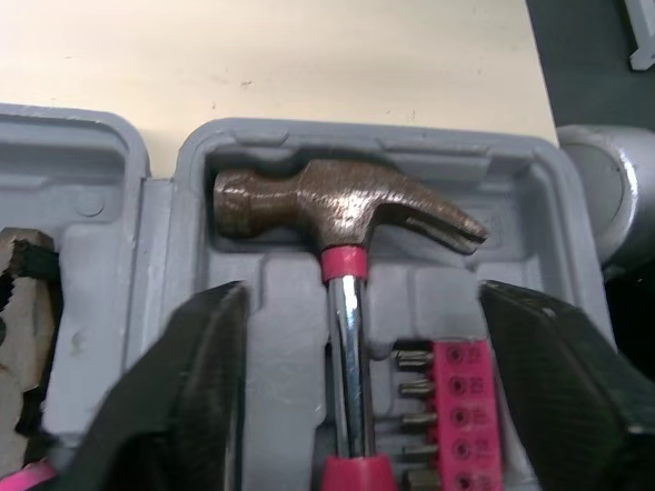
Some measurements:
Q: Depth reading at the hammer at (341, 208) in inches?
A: 4.7 inches.
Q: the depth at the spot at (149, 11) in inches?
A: 6.1 inches.
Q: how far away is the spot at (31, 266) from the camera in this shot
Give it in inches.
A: 4.1 inches.
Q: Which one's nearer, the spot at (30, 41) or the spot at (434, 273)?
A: The spot at (434, 273).
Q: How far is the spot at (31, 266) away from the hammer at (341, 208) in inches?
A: 3.1 inches.
